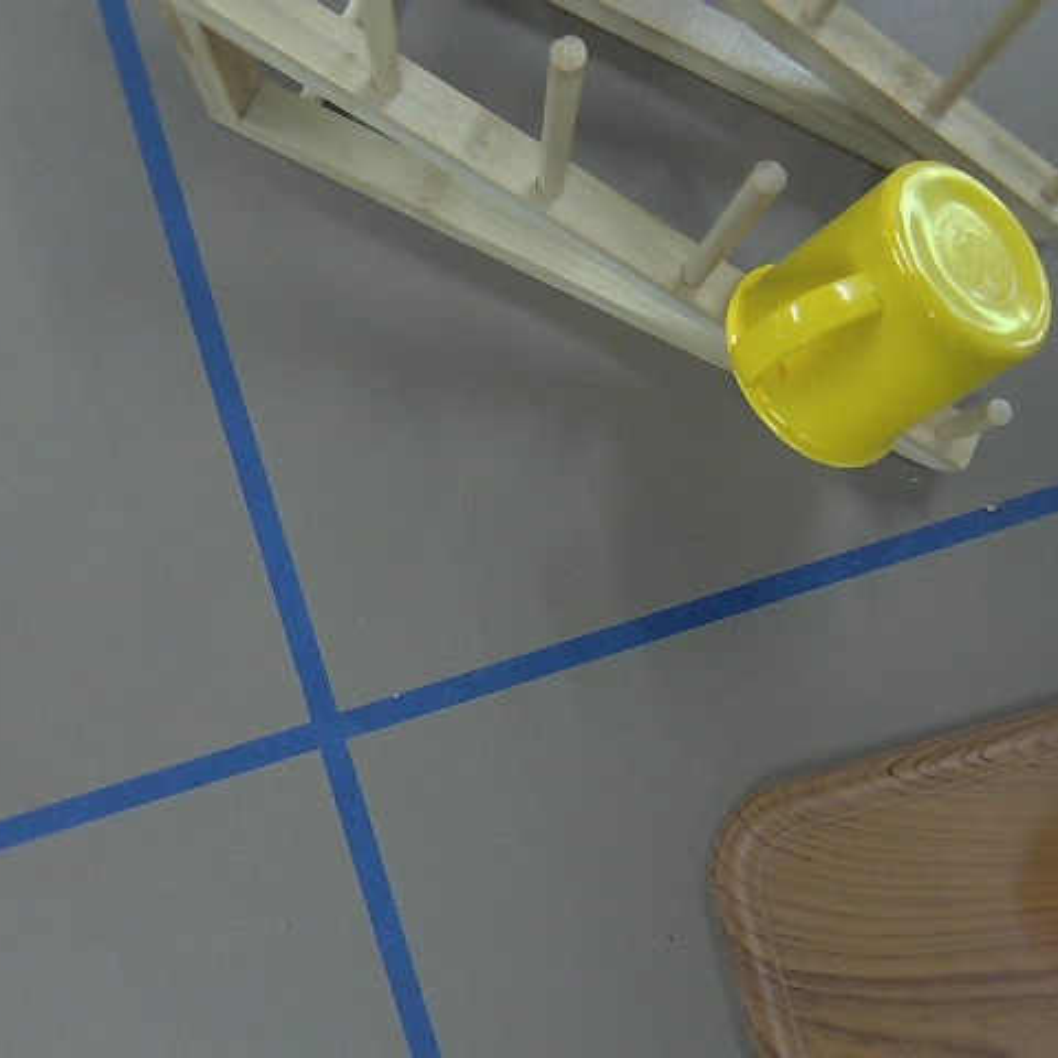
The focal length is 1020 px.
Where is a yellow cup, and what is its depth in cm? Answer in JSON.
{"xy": [913, 298], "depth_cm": 27.6}
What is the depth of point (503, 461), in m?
0.381
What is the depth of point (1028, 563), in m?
0.393
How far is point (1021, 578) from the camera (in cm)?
39.2
